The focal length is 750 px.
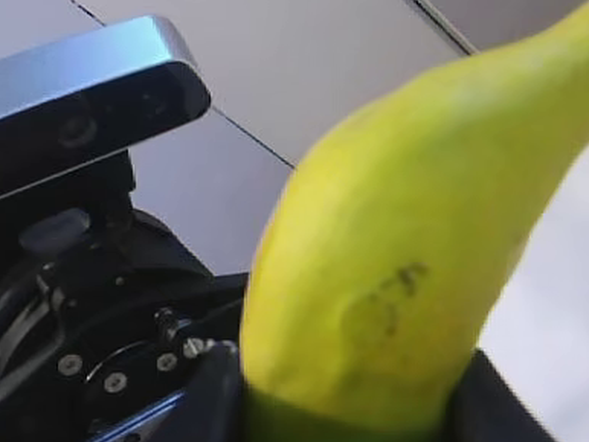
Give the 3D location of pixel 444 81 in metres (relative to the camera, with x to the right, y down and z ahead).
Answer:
(0.019, -0.018, 0.094)

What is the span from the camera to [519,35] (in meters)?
1.356

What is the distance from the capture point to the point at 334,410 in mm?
93

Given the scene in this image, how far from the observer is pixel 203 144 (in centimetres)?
142.7

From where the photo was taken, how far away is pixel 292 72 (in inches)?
52.96

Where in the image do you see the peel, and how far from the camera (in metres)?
(440, 255), 0.090 metres

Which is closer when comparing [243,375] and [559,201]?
[243,375]

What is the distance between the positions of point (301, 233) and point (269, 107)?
1.311 meters

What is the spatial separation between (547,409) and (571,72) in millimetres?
477

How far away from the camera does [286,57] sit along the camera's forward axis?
52.33 inches

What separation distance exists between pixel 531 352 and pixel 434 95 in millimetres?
507

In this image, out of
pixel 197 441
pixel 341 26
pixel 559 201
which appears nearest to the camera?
pixel 197 441

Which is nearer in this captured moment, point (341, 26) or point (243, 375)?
point (243, 375)

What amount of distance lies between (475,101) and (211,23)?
126.5cm

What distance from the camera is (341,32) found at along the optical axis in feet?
4.280

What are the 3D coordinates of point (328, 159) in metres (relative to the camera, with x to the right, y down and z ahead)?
(0.004, -0.008, 0.094)

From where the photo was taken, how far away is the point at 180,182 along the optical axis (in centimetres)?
144.5

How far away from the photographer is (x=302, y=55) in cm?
132.7
